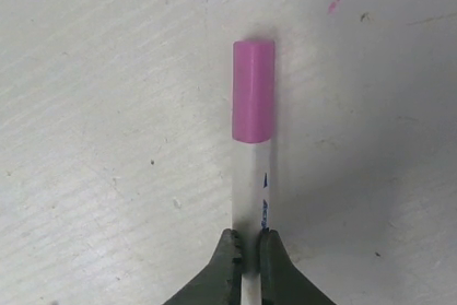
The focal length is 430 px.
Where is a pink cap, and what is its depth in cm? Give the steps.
Position in the image: (254, 55)
Opposite edges: (253, 40), (253, 142)
Size in pixels = 142 - 40 = 102 px
True size: about 3.0 cm
Depth = focal length * true size / size in pixels = 430 * 3.0 / 102 = 12.6 cm
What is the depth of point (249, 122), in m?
0.133
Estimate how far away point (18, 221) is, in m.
0.178
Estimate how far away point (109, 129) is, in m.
0.155
